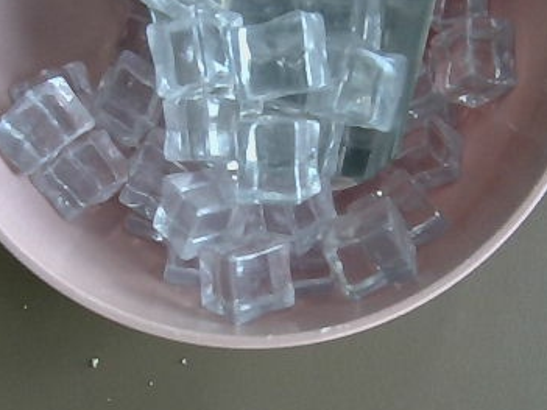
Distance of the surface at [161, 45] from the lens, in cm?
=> 22 cm
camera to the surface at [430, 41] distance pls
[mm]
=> 257 mm
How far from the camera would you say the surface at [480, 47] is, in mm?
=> 250 mm
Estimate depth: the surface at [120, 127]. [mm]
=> 250 mm
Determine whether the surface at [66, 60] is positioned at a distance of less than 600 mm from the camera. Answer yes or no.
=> Yes
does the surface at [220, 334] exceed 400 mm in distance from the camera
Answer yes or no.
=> No
